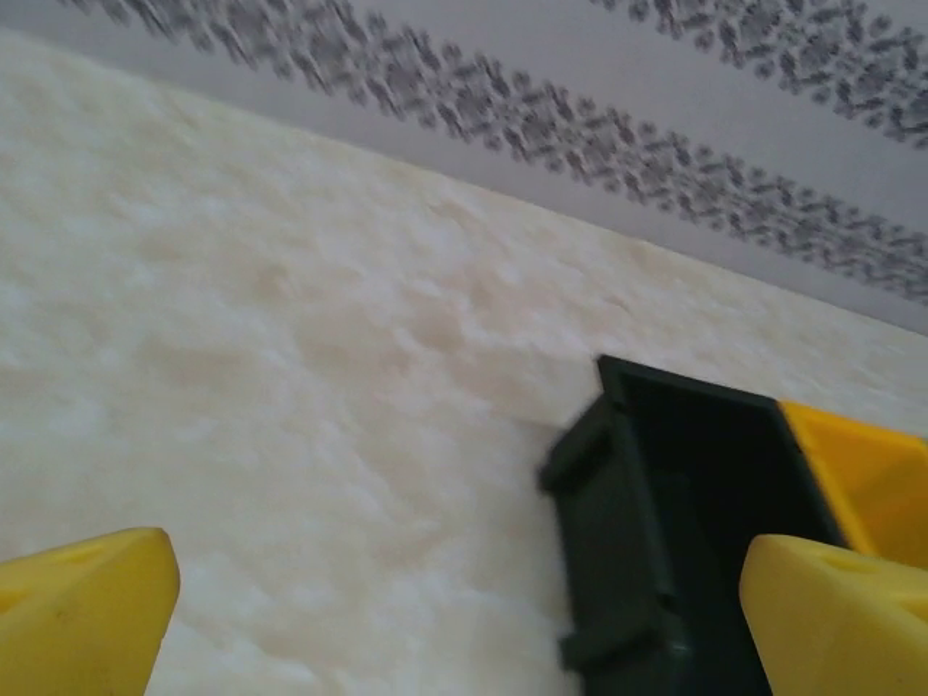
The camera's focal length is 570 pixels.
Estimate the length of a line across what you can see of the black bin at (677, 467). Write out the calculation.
Physical size ≈ 13.0 cm
Opposite edges: (560, 526), (837, 526)
Size in pixels = 837 − 560 = 277 px
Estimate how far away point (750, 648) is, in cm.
29.9
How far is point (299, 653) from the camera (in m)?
0.225
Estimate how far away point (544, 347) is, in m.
0.405
